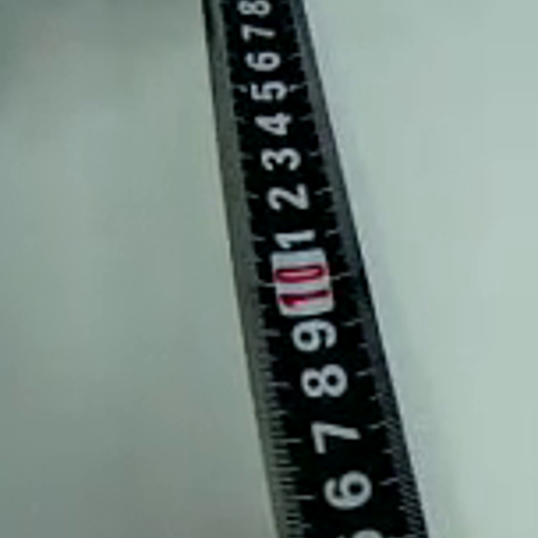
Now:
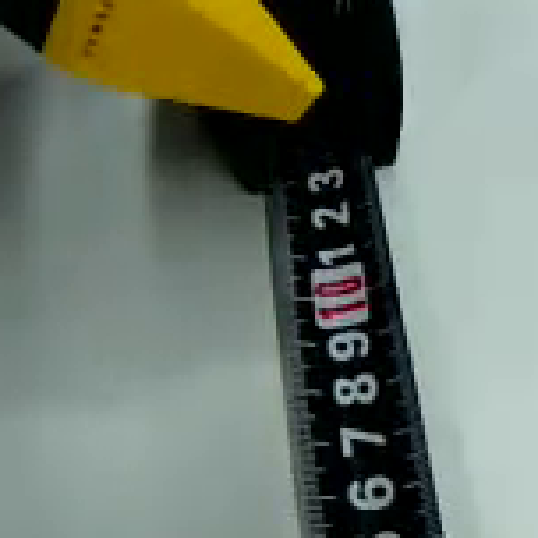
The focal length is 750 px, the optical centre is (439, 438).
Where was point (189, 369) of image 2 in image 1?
[126, 39]
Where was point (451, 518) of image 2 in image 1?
[324, 104]
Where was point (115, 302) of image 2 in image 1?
[72, 10]
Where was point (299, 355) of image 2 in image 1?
out of view
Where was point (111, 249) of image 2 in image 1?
out of view
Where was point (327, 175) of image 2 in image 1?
out of view
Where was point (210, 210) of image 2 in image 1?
out of view
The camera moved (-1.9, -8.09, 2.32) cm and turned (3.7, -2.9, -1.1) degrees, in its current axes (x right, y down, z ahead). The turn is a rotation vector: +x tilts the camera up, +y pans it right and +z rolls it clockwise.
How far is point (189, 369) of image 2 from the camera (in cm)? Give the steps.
In image 1: (126, 39)
Lens distortion: too large to triangulate
Depth ~ 15.2 cm
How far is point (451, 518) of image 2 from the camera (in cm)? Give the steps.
In image 1: (324, 104)
Lens distortion: too large to triangulate
Depth ~ 14.0 cm
